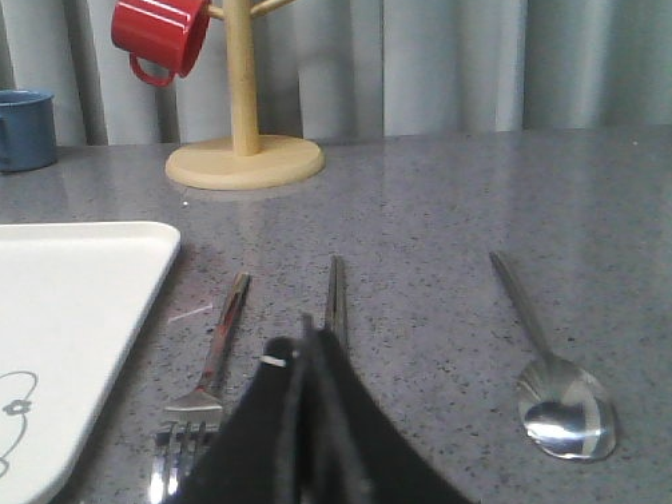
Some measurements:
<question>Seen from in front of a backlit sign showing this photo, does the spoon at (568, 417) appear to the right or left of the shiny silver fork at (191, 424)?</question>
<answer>Right</answer>
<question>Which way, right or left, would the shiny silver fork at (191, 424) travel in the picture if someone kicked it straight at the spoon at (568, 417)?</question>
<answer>Right</answer>
